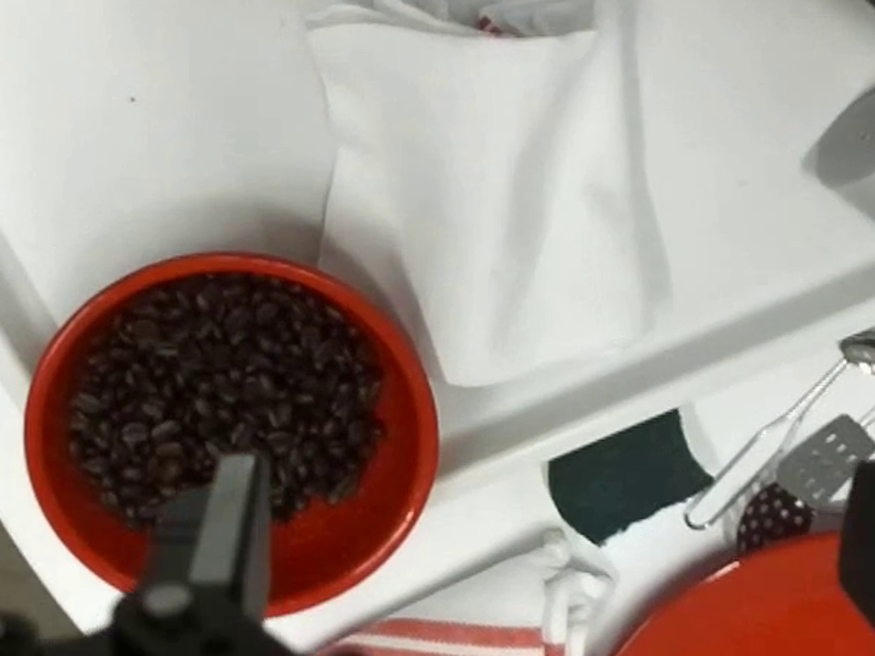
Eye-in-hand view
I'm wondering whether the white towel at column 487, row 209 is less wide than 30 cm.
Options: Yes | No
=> Yes
